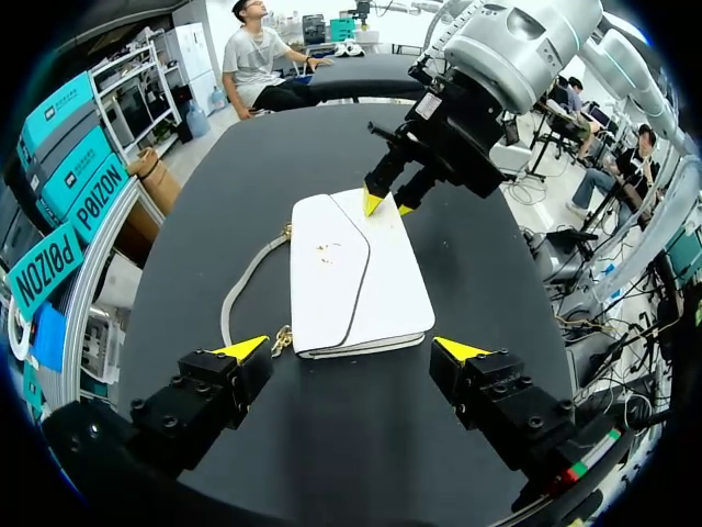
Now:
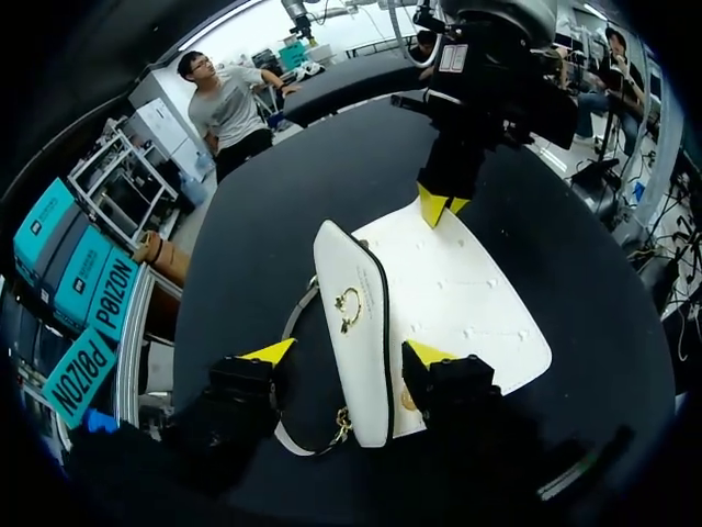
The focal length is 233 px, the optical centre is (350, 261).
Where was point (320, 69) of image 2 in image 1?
[360, 53]
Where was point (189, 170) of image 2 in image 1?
[200, 101]
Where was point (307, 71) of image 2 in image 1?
[347, 51]
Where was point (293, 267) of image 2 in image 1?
[270, 219]
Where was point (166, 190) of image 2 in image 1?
[172, 113]
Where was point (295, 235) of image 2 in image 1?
[281, 193]
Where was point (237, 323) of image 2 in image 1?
[211, 248]
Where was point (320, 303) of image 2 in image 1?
[283, 249]
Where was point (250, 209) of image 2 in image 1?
[250, 159]
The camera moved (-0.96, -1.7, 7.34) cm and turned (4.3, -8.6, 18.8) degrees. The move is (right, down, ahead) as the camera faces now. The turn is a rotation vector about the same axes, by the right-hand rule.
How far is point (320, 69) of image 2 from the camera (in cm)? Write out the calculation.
Match in image 1: (360, 53)
Lens distortion: too large to triangulate
Depth by eye ~ 144.4 cm
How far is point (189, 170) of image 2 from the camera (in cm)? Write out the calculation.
Match in image 1: (200, 101)
Lens distortion: too large to triangulate
Depth by eye ~ 322.2 cm
